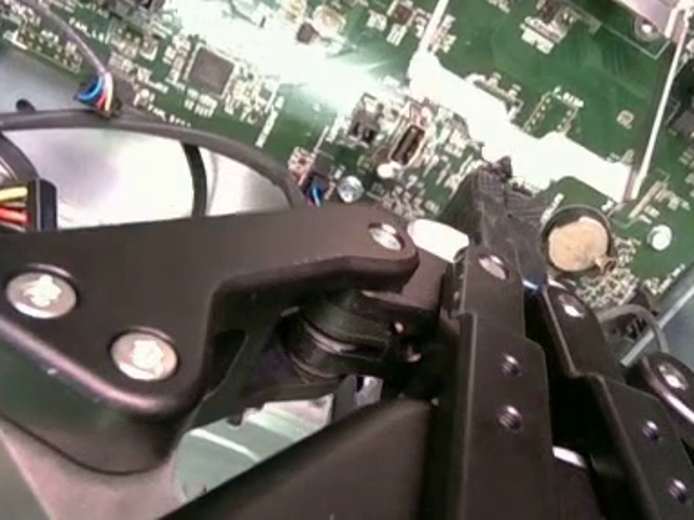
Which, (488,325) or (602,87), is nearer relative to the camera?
(488,325)

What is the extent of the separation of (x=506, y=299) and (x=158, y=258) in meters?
0.057

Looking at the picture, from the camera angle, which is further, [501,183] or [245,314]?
[501,183]

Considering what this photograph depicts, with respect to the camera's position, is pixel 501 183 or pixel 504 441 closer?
pixel 504 441

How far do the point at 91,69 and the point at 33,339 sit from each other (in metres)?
0.157

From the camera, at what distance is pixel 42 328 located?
0.072m

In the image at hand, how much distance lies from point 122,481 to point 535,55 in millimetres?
166

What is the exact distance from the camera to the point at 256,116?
0.714 feet

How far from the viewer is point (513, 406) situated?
87mm

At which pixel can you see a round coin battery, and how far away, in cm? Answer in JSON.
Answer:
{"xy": [578, 241], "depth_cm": 22.0}

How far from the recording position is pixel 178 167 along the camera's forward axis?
9.62 inches

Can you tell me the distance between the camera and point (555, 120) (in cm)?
20.7

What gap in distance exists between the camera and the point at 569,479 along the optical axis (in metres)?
0.091

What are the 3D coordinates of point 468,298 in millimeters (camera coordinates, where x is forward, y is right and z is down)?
(112, 19, 6)

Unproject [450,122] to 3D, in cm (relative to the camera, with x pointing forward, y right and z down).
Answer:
(21.1, 3.1, -4.1)

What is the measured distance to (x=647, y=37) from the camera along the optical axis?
0.622 feet

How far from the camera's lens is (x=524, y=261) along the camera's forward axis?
0.458ft

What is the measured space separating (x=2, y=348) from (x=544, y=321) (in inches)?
3.32
